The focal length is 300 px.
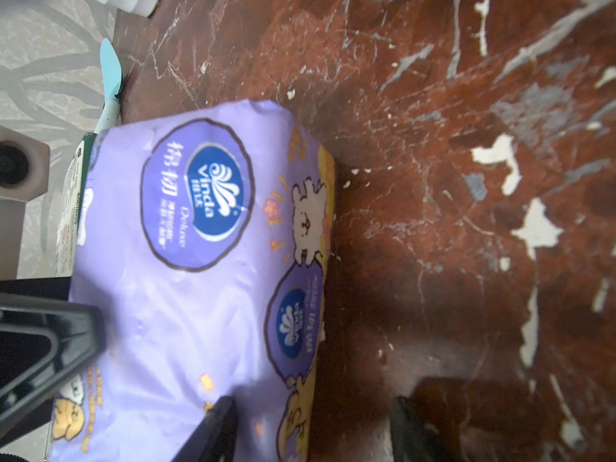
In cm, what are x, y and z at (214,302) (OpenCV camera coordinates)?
(-3.0, 2.2, 9.5)

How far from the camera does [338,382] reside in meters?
0.116

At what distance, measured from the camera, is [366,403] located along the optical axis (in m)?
0.107

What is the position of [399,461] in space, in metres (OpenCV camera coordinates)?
(0.027, 0.064, 0.085)

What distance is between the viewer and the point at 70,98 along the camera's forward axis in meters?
0.540

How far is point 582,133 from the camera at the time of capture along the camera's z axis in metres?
0.076

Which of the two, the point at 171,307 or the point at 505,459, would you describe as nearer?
the point at 505,459

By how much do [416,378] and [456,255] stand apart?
0.130 ft

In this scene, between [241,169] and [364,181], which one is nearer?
[241,169]

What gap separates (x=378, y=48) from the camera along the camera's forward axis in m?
0.125

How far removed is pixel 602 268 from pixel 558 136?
3.3 centimetres

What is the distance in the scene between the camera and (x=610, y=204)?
70 mm

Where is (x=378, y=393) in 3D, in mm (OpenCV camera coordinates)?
(25, 54, 104)

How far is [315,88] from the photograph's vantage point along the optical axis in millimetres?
148

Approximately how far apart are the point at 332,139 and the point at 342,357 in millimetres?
88

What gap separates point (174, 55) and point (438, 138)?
29.2 centimetres

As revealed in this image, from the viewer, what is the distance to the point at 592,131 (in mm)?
75

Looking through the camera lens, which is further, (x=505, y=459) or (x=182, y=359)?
(x=182, y=359)

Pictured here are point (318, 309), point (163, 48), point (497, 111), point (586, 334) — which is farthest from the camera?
point (163, 48)

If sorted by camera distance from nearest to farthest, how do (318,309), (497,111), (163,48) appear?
(497,111) < (318,309) < (163,48)

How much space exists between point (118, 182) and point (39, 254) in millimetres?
561

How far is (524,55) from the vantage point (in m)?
0.087
